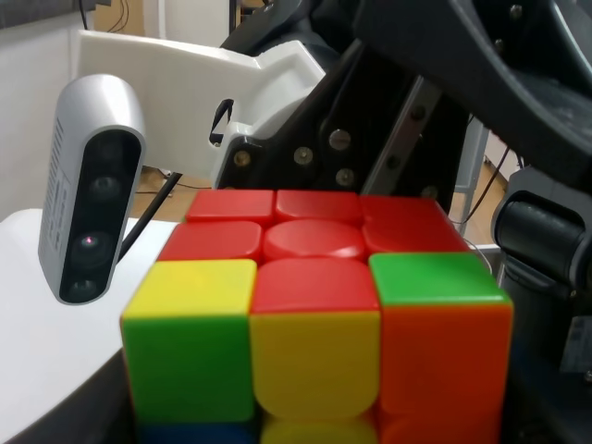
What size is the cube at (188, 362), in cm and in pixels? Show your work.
Real size ≈ 2.5 cm
Edges: (188, 261), (188, 422)
Size in pixels = 422 − 261 = 161 px
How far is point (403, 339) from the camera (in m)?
0.078
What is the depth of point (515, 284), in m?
0.444
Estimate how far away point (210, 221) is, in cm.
11.1
